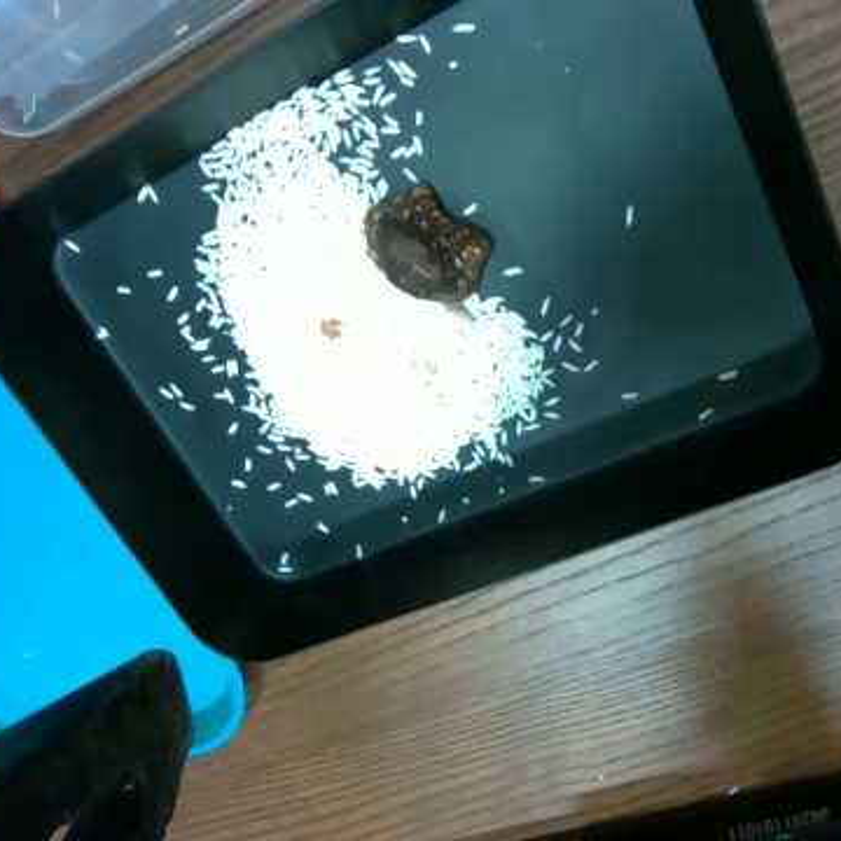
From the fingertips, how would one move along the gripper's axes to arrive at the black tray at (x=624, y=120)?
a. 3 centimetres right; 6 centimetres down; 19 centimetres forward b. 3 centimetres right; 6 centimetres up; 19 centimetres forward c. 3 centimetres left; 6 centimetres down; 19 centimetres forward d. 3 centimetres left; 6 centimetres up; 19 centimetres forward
b
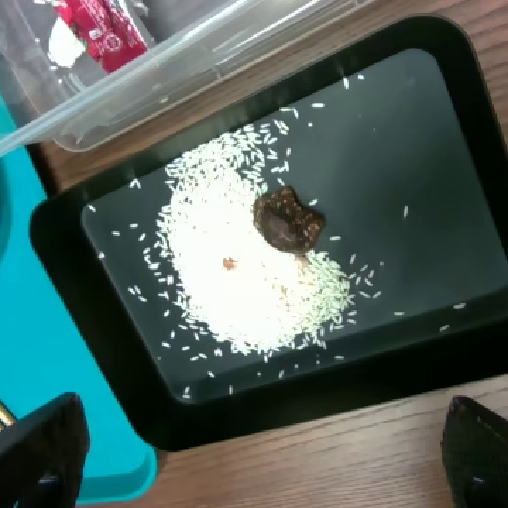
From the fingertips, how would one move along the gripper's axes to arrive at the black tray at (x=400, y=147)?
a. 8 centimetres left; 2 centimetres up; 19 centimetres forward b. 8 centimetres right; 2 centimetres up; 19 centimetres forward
b
